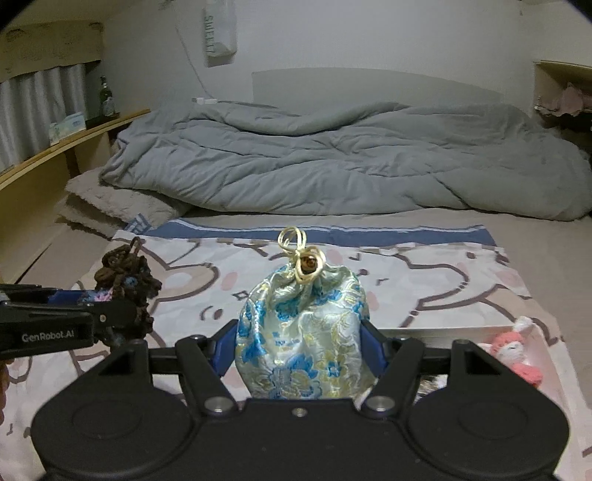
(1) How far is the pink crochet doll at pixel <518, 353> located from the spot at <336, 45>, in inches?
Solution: ~47.2 inches
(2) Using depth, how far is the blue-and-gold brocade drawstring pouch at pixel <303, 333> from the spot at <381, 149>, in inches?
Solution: ~31.4 inches
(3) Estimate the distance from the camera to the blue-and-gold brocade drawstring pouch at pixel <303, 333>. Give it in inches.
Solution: ~4.8 inches
